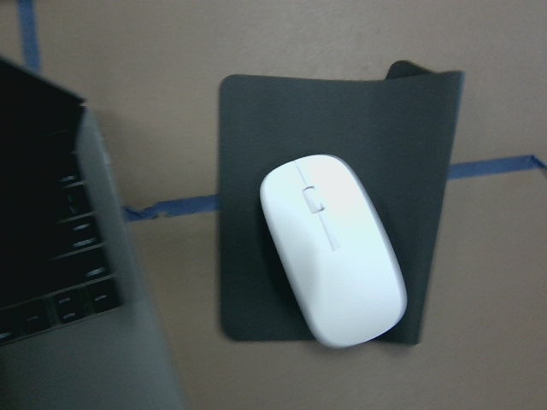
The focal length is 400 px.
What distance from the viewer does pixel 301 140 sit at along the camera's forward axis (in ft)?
0.812

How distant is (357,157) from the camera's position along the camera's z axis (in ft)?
0.817

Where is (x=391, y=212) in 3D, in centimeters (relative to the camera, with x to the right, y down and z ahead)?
(7.2, 0.3, 24.5)

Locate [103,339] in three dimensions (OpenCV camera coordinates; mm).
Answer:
(-95, 74, 221)

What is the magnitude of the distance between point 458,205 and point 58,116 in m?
0.248

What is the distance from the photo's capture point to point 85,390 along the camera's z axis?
0.715ft

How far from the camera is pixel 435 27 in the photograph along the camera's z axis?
0.865ft

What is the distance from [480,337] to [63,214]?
10.24 inches

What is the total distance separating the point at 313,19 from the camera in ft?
0.843

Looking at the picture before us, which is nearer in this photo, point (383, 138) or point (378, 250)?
point (378, 250)

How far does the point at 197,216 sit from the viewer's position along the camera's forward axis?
0.785 ft

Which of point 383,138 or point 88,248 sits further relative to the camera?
point 383,138

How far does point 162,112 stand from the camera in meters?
0.242

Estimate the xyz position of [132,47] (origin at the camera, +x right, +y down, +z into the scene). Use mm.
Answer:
(-87, -98, 244)

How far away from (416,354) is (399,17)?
217mm

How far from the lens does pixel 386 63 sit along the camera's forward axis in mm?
258

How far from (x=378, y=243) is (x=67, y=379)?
0.188 metres

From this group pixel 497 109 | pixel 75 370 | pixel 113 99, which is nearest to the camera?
pixel 75 370

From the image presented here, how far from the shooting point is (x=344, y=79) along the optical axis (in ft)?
0.836

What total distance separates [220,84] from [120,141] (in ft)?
0.229

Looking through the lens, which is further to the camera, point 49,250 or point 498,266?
point 498,266

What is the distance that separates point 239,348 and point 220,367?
15 millimetres

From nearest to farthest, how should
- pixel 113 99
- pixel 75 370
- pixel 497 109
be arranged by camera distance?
pixel 75 370 < pixel 113 99 < pixel 497 109
